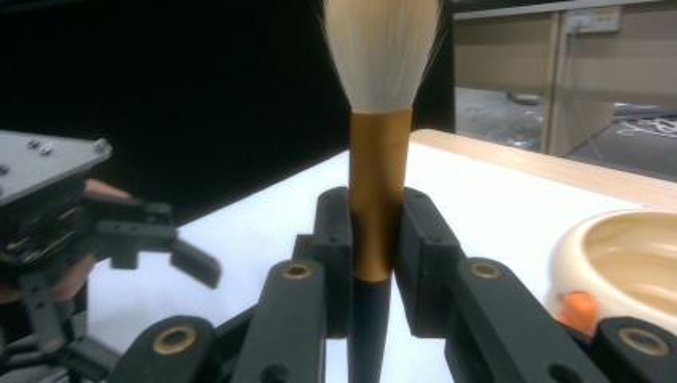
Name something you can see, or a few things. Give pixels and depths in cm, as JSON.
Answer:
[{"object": "bowl", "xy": [631, 264], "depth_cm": 20.7}, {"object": "white bristles", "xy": [382, 48], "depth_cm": 7.6}, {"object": "gold ferrule", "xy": [379, 192], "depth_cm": 9.0}]

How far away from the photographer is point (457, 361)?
7.4cm

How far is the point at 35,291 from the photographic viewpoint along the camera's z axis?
0.19 metres

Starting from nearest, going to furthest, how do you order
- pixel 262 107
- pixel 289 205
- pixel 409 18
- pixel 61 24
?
pixel 409 18
pixel 289 205
pixel 61 24
pixel 262 107

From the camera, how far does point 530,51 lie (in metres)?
1.63

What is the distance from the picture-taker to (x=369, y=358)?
12.0 cm

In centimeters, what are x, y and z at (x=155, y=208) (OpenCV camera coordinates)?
(-13.4, 1.2, 25.4)

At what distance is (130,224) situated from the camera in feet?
0.79

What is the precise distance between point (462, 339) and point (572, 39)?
72.20 inches

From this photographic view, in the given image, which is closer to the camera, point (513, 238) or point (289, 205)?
point (513, 238)

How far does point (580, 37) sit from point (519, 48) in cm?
27.0

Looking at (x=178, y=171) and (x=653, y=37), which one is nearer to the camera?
(x=178, y=171)

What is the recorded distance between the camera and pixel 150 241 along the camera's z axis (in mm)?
240

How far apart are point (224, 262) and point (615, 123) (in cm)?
251.0

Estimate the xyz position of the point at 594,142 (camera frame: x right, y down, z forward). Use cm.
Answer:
(143.8, -27.2, 192.7)

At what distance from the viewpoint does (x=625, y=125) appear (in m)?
2.03

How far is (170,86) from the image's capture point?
2.206ft

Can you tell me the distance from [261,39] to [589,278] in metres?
0.77
